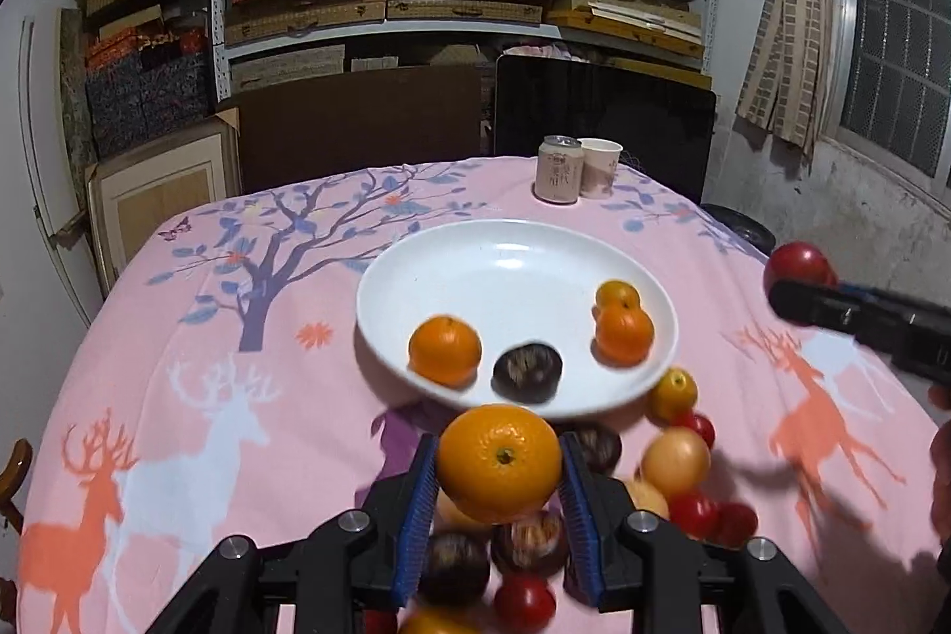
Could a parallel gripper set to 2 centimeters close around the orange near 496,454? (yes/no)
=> No
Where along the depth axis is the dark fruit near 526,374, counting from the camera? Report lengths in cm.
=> 25.6
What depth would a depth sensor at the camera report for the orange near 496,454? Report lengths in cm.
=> 9.6
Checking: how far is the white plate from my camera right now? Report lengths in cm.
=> 37.9
